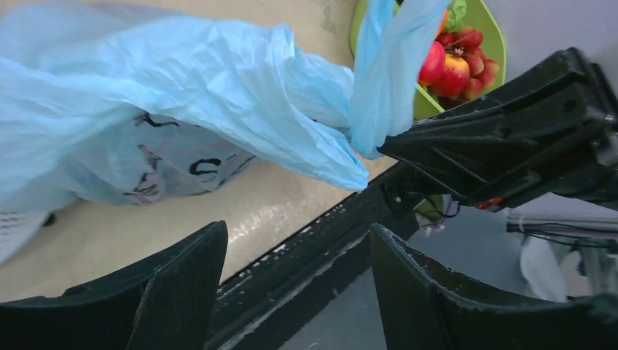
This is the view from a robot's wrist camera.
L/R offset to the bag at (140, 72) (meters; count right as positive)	-0.082
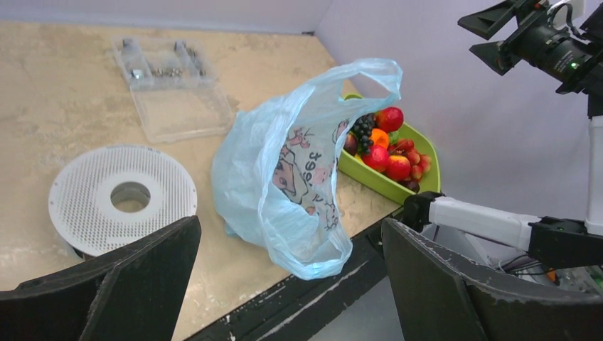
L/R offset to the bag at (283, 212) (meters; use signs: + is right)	-0.030
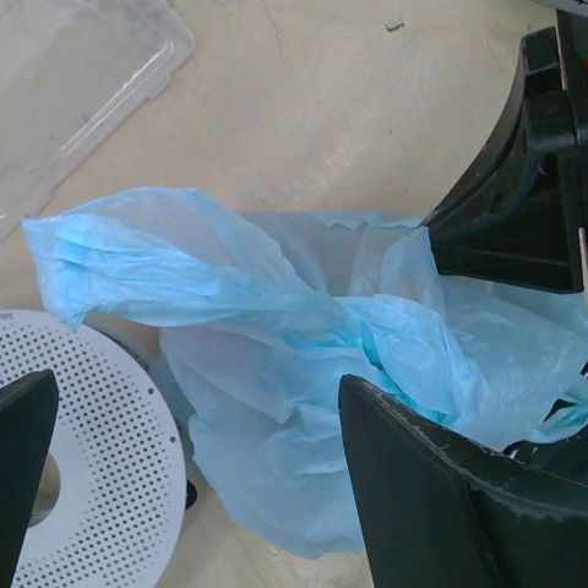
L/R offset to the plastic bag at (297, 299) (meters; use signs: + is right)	0.037
